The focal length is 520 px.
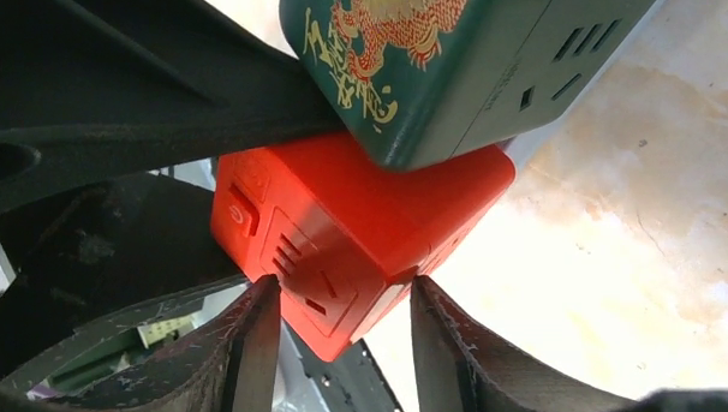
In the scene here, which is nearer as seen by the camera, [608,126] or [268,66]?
[268,66]

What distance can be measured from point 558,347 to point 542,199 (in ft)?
0.198

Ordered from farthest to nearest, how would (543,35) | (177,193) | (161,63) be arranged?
(177,193) > (161,63) > (543,35)

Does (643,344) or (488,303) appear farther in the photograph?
(488,303)

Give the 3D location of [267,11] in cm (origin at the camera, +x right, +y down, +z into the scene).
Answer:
(-6.0, -12.1, 32.4)

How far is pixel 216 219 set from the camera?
0.539 ft

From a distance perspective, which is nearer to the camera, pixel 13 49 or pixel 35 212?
pixel 13 49

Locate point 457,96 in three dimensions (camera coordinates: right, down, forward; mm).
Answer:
(17, -20, 96)

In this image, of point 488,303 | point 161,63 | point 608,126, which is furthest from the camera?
point 488,303

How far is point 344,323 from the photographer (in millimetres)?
142

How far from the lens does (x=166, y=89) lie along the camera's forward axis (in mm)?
117

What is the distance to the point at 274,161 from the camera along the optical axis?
12.7 cm

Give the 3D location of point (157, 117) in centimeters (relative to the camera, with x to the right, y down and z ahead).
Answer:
(-4.5, -1.9, 11.2)

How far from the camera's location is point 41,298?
0.499 feet

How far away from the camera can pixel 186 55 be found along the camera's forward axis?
12.5 centimetres

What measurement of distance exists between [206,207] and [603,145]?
13.3 centimetres

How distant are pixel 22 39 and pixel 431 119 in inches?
3.56

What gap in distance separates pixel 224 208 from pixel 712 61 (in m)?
0.136

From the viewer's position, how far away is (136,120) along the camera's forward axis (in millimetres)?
110

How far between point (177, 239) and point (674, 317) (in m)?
0.159

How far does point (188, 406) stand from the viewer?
0.210 ft

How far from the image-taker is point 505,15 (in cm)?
8.2
